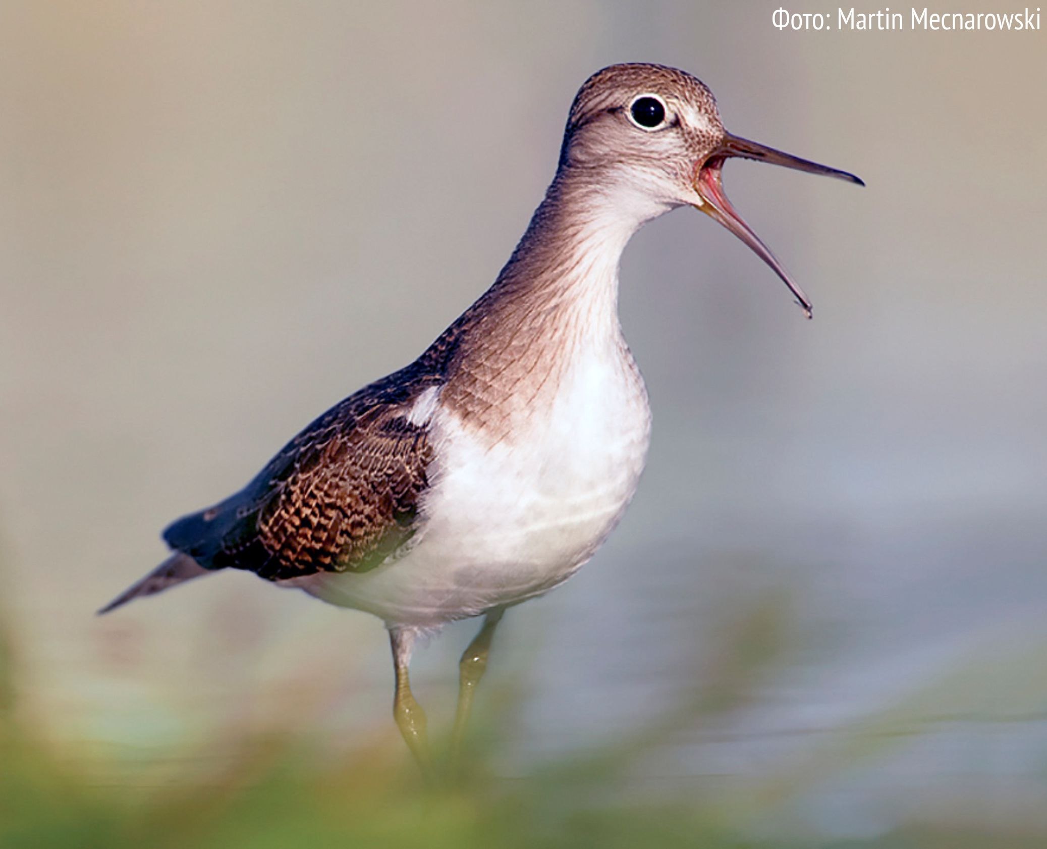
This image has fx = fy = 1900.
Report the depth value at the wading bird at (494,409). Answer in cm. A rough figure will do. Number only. 31
